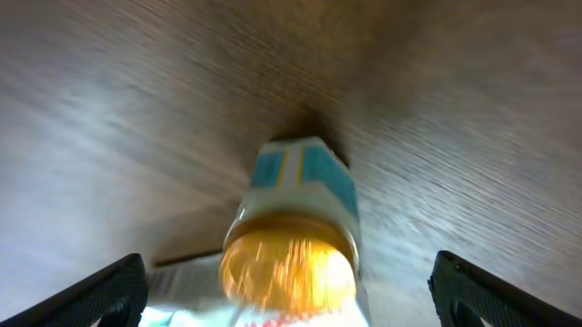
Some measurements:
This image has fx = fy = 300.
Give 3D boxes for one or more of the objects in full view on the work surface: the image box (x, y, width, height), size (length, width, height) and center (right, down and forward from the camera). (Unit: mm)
1. orange-capped bottle: [220, 137, 140, 179]; [37, 27, 56]; [3, 14, 98] mm

